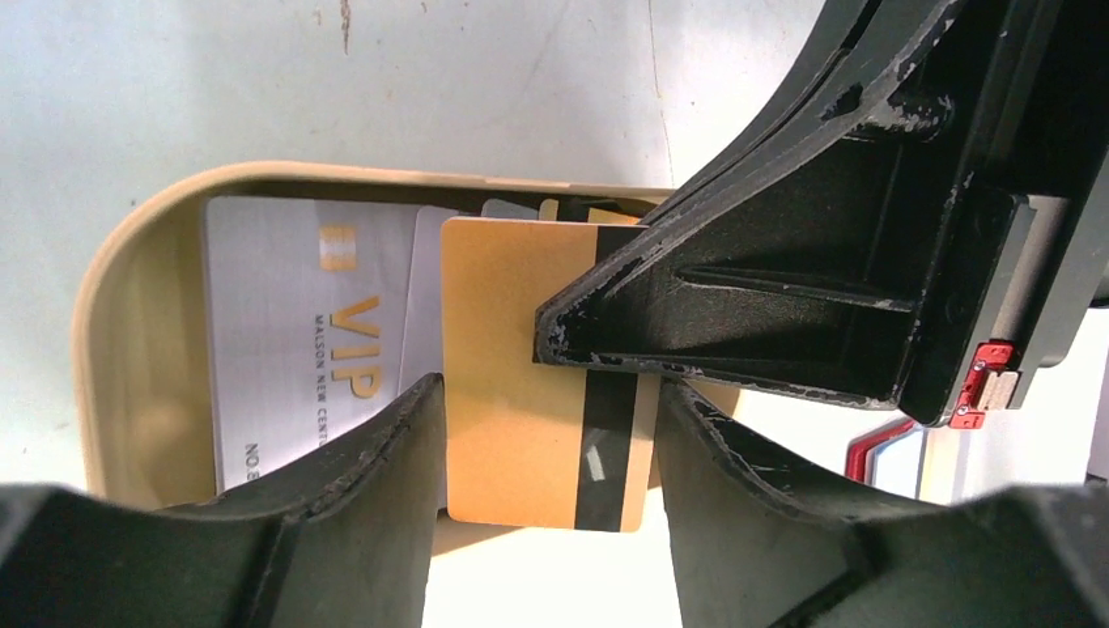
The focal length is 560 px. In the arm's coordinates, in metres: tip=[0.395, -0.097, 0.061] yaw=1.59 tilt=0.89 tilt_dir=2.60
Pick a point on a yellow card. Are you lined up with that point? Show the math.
Yellow card: pixel (548, 424)
Spot straight below the gripper: (551, 383)
Error right in the picture ≈ -0.008 m
Error up in the picture ≈ -0.007 m
Picture right, in the arm's axes = (cos(yaw), sin(yaw)) = (cos(1.59), sin(1.59)) = (-0.019, 1.000)
Picture up, in the arm's axes = (-sin(yaw), cos(yaw)) = (-1.000, -0.019)
Move = error right × picture right + error up × picture up = -0.008 × (-0.019, 1.000) + (-0.007) × (-1.000, -0.019) = (0.007, -0.008) m
Goal = tip + move = (0.395, -0.097) + (0.007, -0.008) = (0.402, -0.105) m
Distance to move = √(0.007² + (-0.008)²) = 0.011 m
Lined up (within 0.02 m)? 0.011 < 0.02, so yes
